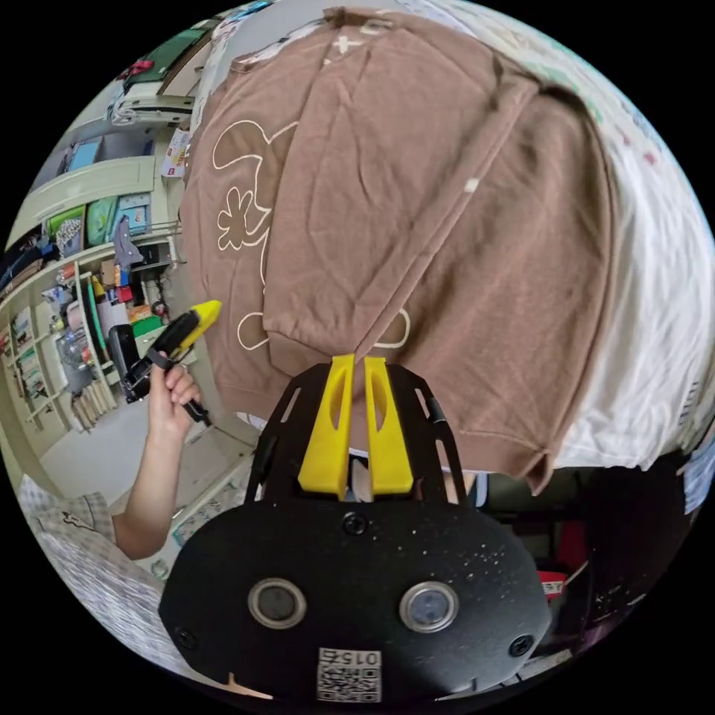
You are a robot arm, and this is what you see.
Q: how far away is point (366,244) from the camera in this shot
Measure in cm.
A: 20.9
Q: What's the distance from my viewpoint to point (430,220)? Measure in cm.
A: 17.1
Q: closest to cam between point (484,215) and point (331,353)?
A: point (484,215)
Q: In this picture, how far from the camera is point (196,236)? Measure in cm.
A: 30.0
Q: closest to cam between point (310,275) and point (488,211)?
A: point (488,211)
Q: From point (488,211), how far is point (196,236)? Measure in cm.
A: 49.6
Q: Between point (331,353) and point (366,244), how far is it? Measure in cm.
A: 14.4
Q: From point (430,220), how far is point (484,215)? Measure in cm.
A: 5.5
